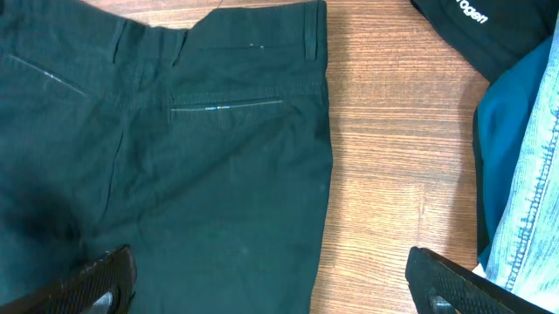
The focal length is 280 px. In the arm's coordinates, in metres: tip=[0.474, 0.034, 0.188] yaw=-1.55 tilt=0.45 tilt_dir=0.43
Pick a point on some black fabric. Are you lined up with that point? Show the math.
Black fabric: pixel (166, 148)
Spot straight below the gripper: (313, 189)
Error right in the image ~ -0.164 m
Error up in the image ~ 0.039 m
Image right, in the arm's axes = (cos(yaw), sin(yaw)) = (cos(-1.55), sin(-1.55)) = (0.021, -1.000)
Image up, in the arm's axes = (-sin(yaw), cos(yaw)) = (1.000, 0.021)
Move = error right * image right + error up * image up = -0.164 * (0.021, -1.000) + 0.039 * (1.000, 0.021) = (0.036, 0.165) m
New position = tip + move = (0.474, 0.034) + (0.036, 0.165) = (0.510, 0.199) m
Distance to move = sqrt(0.036**2 + 0.165**2) = 0.169 m
Lined up (within 0.02 m)? 0.169 >= 0.02, so no
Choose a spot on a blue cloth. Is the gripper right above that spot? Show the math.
Blue cloth: pixel (509, 98)
Spot straight below the gripper: (313, 189)
Error right in the image ~ 0.158 m
Error up in the image ~ 0.081 m
Image right, in the arm's axes = (cos(yaw), sin(yaw)) = (cos(-1.55), sin(-1.55)) = (0.021, -1.000)
Image up, in the arm's axes = (-sin(yaw), cos(yaw)) = (1.000, 0.021)
Move = error right * image right + error up * image up = 0.158 * (0.021, -1.000) + 0.081 * (1.000, 0.021) = (0.084, -0.156) m
New position = tip + move = (0.474, 0.034) + (0.084, -0.156) = (0.558, -0.122) m
Distance to move = sqrt(0.084**2 + (-0.156)**2) = 0.177 m
Lined up (within 0.02 m)? 0.177 >= 0.02, so no
